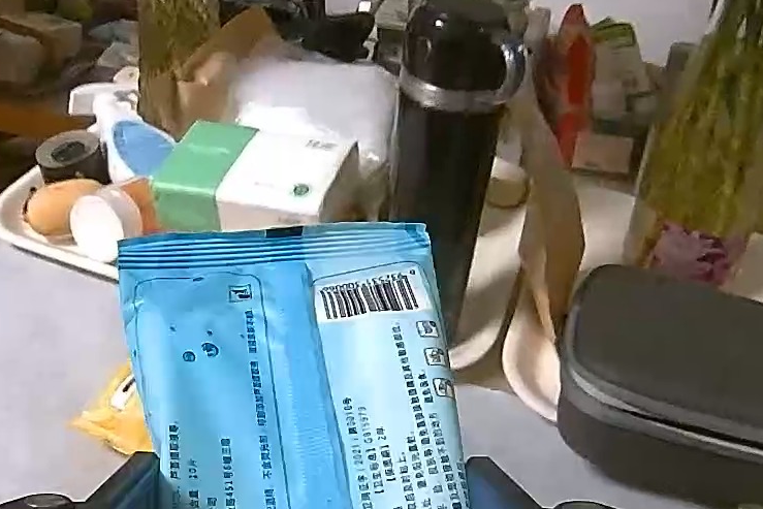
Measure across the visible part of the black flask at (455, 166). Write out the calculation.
Physical span: about 5.8 cm
Endpoints: (392, 159), (490, 171)
Apparent span = sqrt((490 - 392)^2 + (171 - 159)^2) = 99 px
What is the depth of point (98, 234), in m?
0.56
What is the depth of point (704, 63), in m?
0.51
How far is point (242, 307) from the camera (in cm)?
16.8
